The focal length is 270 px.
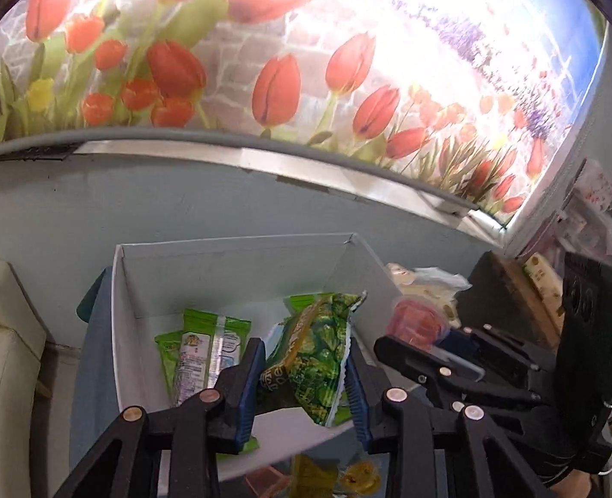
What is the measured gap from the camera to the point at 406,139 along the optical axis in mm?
385

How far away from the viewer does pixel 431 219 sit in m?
0.511

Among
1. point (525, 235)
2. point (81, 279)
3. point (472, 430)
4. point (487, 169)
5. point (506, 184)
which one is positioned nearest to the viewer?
point (472, 430)

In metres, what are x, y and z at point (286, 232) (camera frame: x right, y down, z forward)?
(-0.033, -0.029, 0.457)

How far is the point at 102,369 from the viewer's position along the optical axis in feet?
0.670

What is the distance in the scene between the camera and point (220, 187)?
0.379 meters

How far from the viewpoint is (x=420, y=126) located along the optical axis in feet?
1.216

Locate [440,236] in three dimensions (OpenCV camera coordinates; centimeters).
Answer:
(30.5, -3.3, 54.6)

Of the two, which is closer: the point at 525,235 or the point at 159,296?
the point at 159,296

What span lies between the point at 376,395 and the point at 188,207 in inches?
15.39

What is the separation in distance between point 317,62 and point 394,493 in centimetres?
37.2

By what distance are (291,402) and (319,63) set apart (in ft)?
1.135

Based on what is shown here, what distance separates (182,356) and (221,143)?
25.8cm

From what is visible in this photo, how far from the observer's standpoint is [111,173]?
1.022ft

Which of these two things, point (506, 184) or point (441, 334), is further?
point (506, 184)

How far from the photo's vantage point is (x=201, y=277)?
273 millimetres

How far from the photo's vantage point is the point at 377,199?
1.504 ft

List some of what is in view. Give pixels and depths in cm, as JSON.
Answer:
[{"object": "dark green snack packet", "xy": [308, 354], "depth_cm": 9.3}, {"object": "open white box", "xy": [231, 263], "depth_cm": 28.0}]
